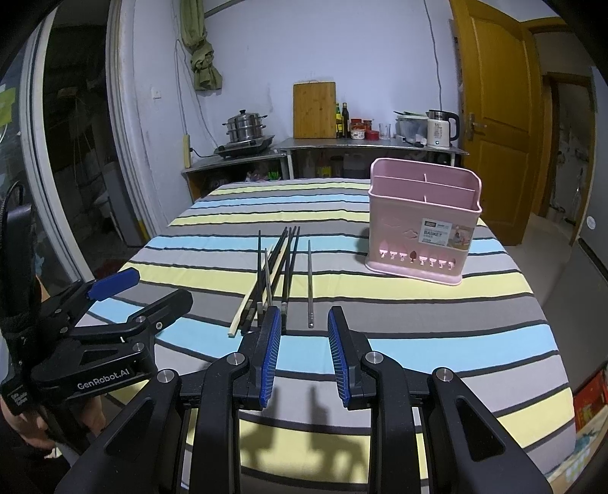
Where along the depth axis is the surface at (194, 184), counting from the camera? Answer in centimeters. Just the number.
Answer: 149.2
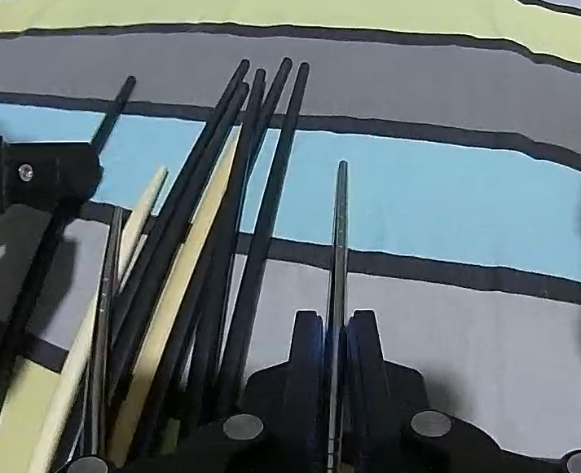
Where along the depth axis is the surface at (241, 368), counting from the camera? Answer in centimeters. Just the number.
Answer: 12.8
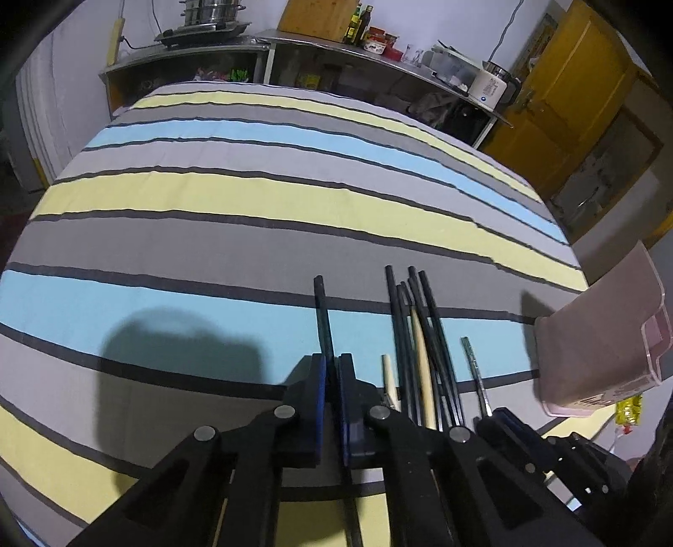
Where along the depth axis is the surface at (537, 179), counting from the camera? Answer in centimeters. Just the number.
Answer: 119.9
